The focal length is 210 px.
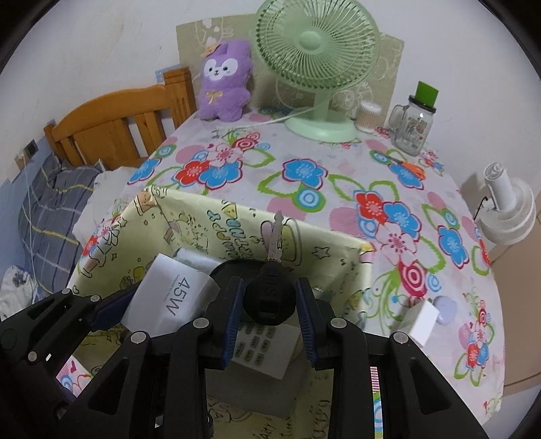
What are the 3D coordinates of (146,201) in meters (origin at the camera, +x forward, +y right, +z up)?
(0.163, -0.109, 0.027)

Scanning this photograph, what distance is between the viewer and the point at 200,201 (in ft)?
0.50

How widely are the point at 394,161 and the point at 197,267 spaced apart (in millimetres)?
425

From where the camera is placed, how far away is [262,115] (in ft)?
1.55

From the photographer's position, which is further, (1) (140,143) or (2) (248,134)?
(1) (140,143)

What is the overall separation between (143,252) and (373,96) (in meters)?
0.61

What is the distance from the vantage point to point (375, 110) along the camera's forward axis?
1.292 feet

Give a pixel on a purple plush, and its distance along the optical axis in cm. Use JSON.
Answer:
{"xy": [225, 81], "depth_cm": 37.9}

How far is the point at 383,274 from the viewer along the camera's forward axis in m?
0.22

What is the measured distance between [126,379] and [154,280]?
3.08 inches

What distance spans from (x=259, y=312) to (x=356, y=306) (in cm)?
5.7

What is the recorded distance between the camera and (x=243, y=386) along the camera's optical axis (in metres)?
0.15

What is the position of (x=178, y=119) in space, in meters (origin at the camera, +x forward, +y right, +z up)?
(0.517, -0.271, 0.337)

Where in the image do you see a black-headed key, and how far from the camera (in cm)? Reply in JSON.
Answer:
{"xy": [269, 297], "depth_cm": 11.3}

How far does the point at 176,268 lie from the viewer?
118mm

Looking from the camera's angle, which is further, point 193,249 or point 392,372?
point 193,249

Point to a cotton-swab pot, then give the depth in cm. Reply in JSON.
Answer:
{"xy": [367, 117], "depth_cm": 41.5}

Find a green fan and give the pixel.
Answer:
(318, 51)

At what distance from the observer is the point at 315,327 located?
0.08m

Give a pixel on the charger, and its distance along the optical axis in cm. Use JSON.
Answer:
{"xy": [169, 297], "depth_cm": 10.7}

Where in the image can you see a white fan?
[507,209]

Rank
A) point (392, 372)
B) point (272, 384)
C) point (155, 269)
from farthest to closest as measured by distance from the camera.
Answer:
point (272, 384) > point (155, 269) > point (392, 372)

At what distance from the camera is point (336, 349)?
68 millimetres
